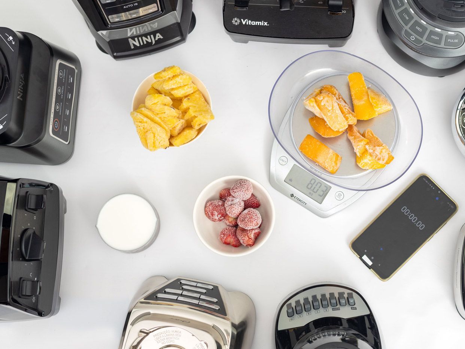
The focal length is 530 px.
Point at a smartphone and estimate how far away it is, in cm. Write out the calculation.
Position in the image: (403, 227)
Edge pixels: (365, 264), (442, 190)
Size in the image = √((442 − 365)² + (264 − 190)²) = 107 px
Actual size ≈ 15.9 cm
Distance from the camera = focal length × actual size / size in the image = 530 × 15.9 / 107 = 78.8 cm
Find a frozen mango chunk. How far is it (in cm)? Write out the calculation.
Position in the image: (360, 97)
Edge pixels: (353, 72), (367, 119)
Size in the image = √((367 − 353)² + (119 − 72)²) = 49 px
Actual size ≈ 6.9 cm
Distance from the camera = focal length × actual size / size in the image = 530 × 6.9 / 49 = 74.6 cm
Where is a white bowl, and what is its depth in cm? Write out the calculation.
Position in the image: (215, 228)
Edge pixels: (193, 224), (274, 209)
Size in the image = √((274 − 193)² + (224 − 209)²) = 82 px
Actual size ≈ 11.6 cm
Distance from the camera = focal length × actual size / size in the image = 530 × 11.6 / 82 = 75.0 cm
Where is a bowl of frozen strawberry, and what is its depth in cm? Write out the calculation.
Position in the image: (233, 216)
Edge pixels: (195, 231), (272, 200)
Size in the image = √((272 − 195)² + (231 − 200)²) = 83 px
Actual size ≈ 11.6 cm
Distance from the camera = focal length × actual size / size in the image = 530 × 11.6 / 83 = 74.1 cm
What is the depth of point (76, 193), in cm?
78.8
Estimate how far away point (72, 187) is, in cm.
78.8
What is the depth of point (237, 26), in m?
0.750
